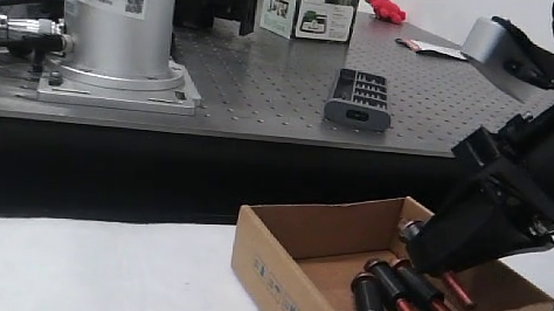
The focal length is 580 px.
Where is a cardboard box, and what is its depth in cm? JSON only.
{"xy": [302, 7], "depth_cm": 94.6}
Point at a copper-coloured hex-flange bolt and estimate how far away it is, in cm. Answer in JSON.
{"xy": [395, 291], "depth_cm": 38.1}
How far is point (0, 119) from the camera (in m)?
0.42
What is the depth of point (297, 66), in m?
0.77
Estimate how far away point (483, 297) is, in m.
0.38
